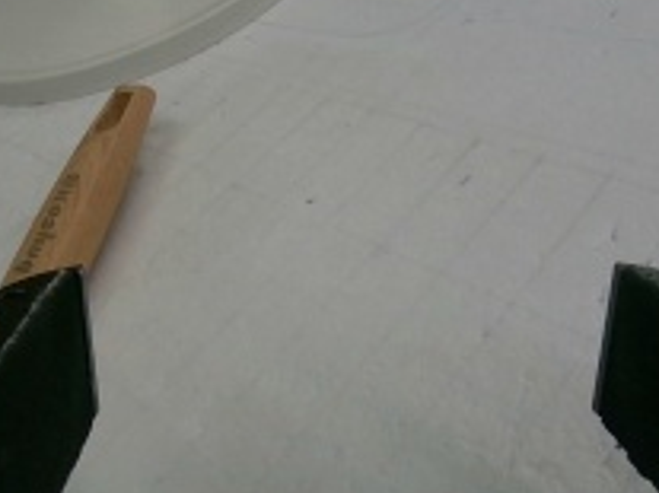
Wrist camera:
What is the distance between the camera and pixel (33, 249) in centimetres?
19.0 cm
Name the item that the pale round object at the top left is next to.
A wooden handle
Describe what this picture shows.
A wooden handle with dark lettering lies on a scuffed white surface near the rim of a pale round object, with two dark gripper fingers at the lower edges.
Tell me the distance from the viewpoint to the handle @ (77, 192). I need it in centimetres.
20.4 cm
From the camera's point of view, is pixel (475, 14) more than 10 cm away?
yes
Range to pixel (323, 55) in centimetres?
25.8 cm
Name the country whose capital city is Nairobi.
Kenya
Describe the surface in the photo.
It is a whitish surface with faint lines and scuff marks.
